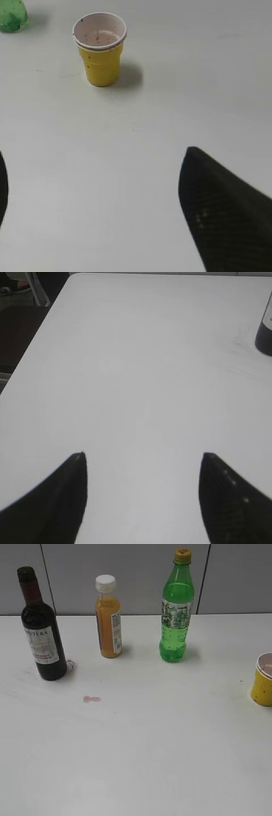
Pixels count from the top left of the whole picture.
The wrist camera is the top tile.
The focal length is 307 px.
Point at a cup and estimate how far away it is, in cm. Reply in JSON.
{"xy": [100, 50], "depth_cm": 37.4}
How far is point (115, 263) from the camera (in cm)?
30.0
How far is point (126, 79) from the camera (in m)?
0.45
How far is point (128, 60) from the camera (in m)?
0.47
